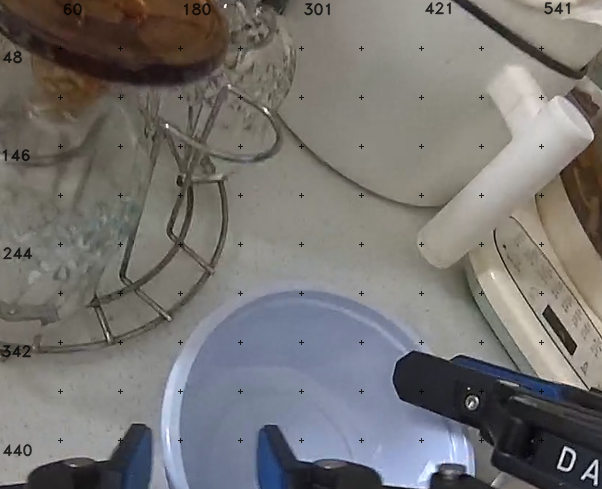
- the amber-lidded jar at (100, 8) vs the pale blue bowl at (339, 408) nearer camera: amber-lidded jar
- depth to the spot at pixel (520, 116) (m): 0.243
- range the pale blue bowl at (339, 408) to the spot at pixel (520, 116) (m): 0.157
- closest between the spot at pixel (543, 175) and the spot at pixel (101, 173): spot at pixel (101, 173)
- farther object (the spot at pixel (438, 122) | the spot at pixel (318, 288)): spot at pixel (438, 122)
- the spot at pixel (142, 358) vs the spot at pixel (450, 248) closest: spot at pixel (142, 358)
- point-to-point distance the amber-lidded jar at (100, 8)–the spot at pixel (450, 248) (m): 0.226
